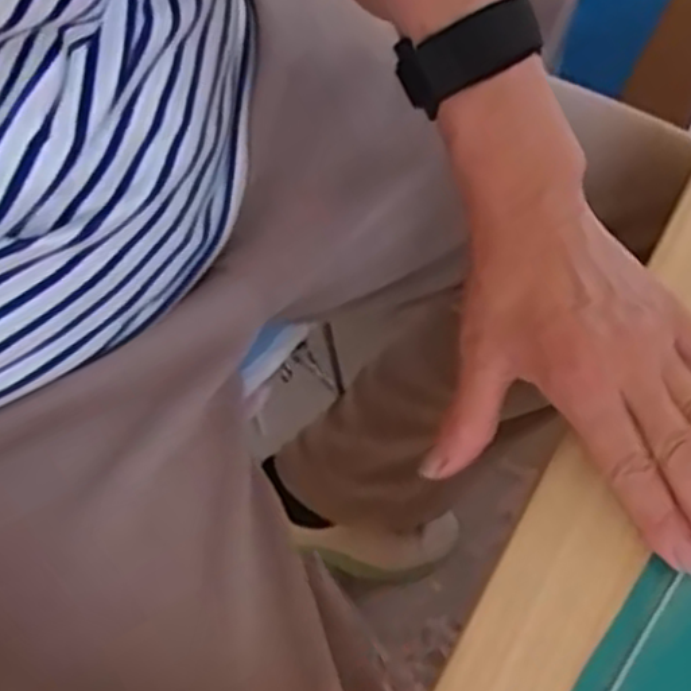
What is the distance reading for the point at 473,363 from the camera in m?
0.40

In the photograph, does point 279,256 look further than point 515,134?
Yes

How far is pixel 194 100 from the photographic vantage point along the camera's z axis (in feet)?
1.28

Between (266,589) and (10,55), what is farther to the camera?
(266,589)

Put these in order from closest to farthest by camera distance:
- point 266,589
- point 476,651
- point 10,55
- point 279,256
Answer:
1. point 10,55
2. point 476,651
3. point 266,589
4. point 279,256

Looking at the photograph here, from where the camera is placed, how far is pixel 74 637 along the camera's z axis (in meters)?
0.37

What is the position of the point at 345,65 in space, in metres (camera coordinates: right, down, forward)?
(0.001, -0.143, 0.484)

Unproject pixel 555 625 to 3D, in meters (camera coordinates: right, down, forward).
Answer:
(0.087, 0.116, 0.370)

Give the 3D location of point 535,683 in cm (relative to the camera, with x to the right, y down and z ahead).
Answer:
(7.7, 13.7, 35.9)

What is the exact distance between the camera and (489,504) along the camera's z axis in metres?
0.91

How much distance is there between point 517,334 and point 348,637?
0.536ft

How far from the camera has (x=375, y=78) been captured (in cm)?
49.0

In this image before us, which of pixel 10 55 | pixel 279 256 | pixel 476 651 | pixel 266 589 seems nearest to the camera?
pixel 10 55

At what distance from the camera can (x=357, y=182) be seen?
1.582 feet

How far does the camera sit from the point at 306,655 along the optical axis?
39.6cm

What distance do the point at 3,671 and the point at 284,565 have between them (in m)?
0.12

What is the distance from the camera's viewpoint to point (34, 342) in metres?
0.37

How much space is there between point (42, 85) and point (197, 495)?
0.19 metres

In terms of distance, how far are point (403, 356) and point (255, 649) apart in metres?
0.36

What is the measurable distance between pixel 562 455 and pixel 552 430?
0.54 meters

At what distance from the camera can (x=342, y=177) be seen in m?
0.48

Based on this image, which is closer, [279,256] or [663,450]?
[663,450]

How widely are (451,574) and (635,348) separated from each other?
1.814 ft
